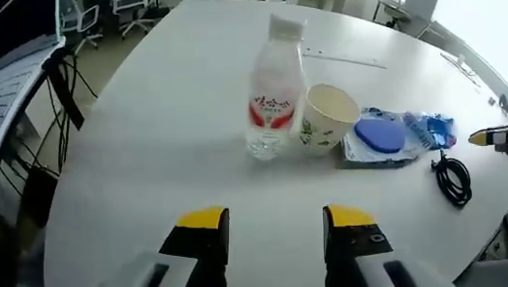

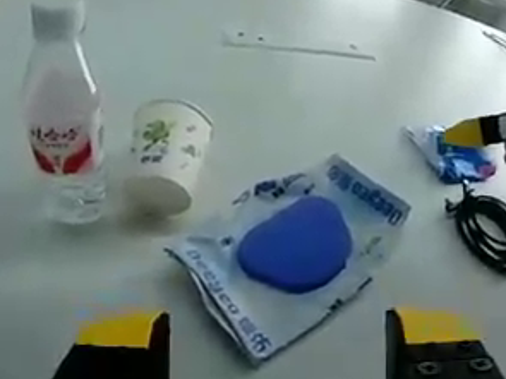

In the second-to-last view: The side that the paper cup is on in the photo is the right.
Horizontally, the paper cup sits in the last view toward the left.
